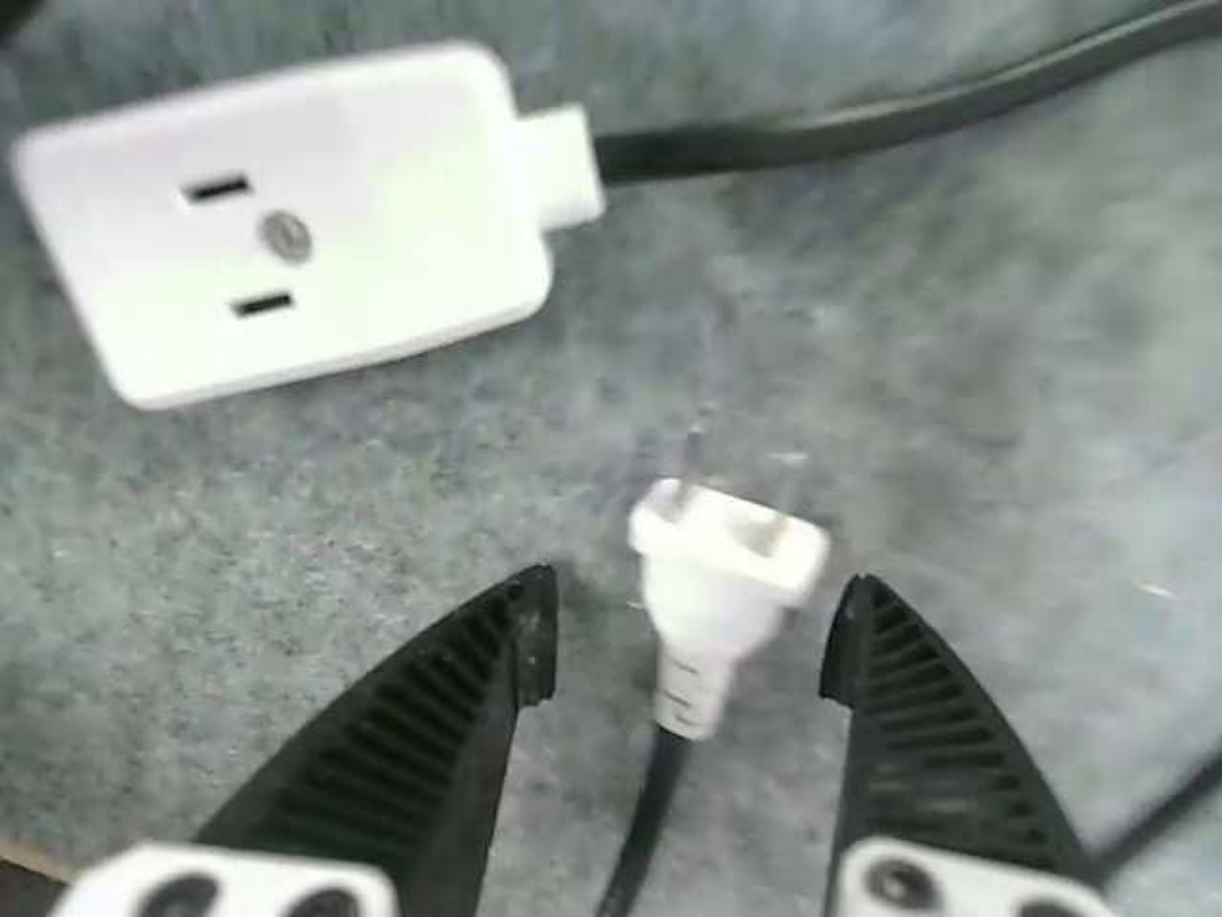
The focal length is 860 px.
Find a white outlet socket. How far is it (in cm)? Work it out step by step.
Pixel: (287, 220)
Endpoints: (59, 275), (593, 159)
Span in pixels = sqrt((593 - 59)**2 + (275 - 159)**2) = 546 px
Physical span ~ 5.5 cm
Distance = focal length * physical span / span in pixels = 860 * 5.5 / 546 = 8.7 cm
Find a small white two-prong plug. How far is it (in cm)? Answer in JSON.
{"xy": [722, 570], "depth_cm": 11.4}
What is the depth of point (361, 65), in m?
0.083
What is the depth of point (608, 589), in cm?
12.5
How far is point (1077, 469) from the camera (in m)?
0.121
